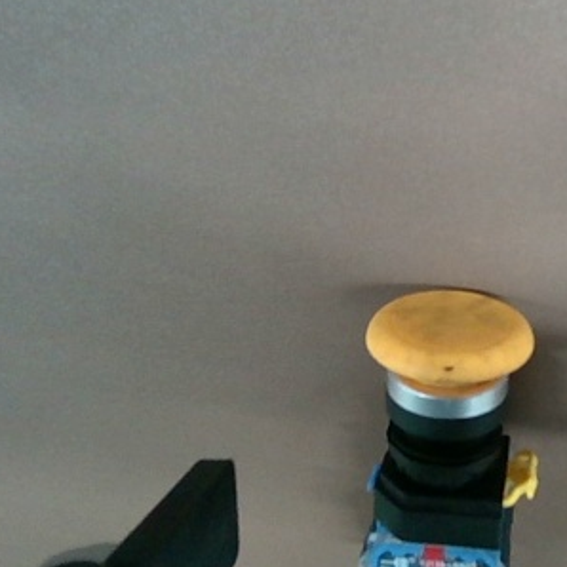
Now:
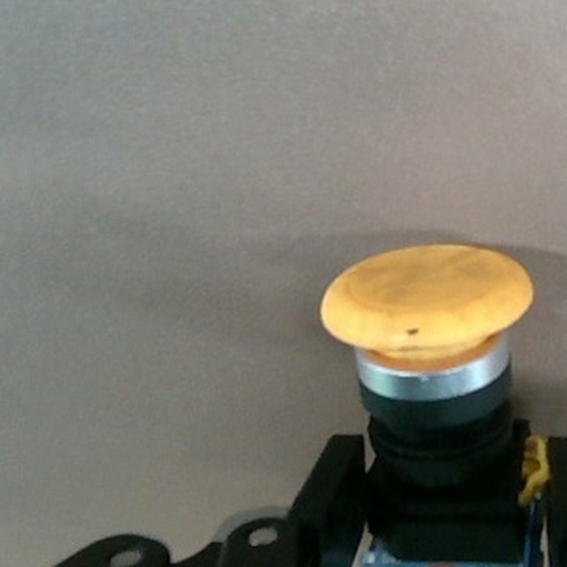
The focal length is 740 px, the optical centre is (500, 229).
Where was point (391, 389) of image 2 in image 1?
[415, 406]
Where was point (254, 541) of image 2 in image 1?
on the gripper
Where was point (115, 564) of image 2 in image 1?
on the gripper
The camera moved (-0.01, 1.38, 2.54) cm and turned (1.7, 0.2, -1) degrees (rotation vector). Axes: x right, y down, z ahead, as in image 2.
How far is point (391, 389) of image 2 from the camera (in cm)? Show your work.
Same point in image 1: (415, 406)
Lens distortion: small
Without the rotation = (415, 406) rotated by (-1.7, -0.2, 1) degrees = (408, 428)
Shift in y = 428 − 389 = 39 px
Pixels from centre = 428 − 229 = 199 px
Depth = (focal length × move down − pixels from centre × move ahead) / shift = (740 × 1.38 − 199 × 2.54) / 39 = (1021.2 − 505.46) / 39 = 515.74 / 39 = 13.2 cm
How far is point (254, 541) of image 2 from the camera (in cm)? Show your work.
Same point in image 1: it moves with the camera, so can't triangulate
Estimated depth ≈ 11.7 cm
